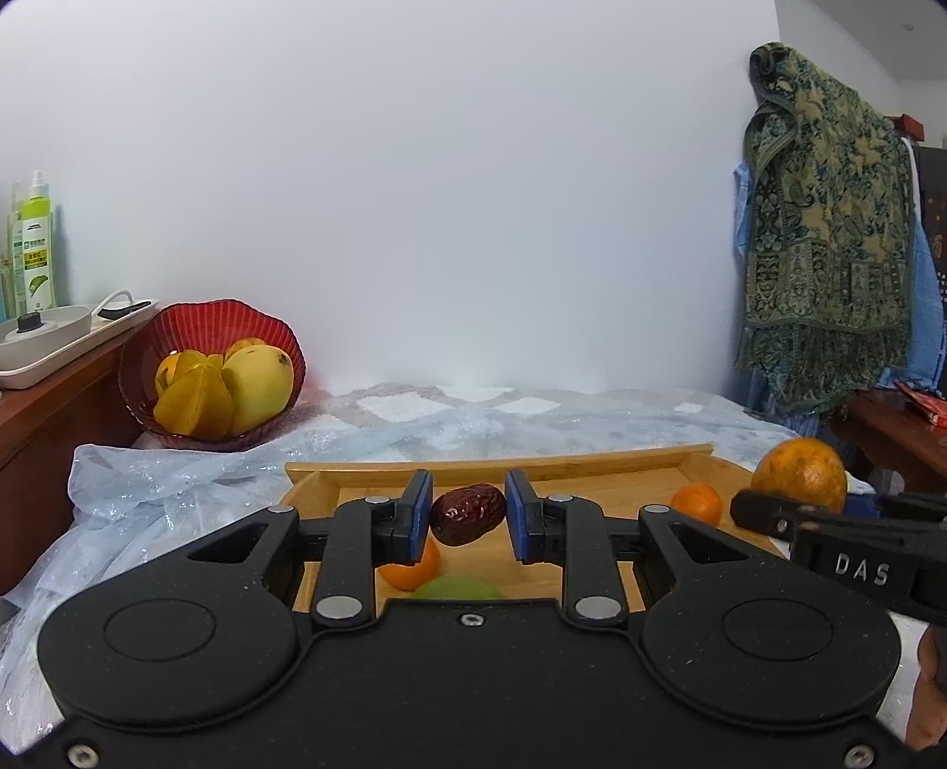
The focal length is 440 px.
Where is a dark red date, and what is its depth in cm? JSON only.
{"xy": [465, 513], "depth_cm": 12.9}
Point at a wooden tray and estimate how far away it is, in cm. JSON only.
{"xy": [622, 481], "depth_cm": 35.5}
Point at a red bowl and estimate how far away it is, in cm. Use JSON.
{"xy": [208, 326], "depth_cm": 48.4}
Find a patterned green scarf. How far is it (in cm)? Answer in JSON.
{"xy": [827, 303], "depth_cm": 58.2}
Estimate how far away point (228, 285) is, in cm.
53.8
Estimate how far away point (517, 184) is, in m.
0.565
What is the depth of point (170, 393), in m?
0.334
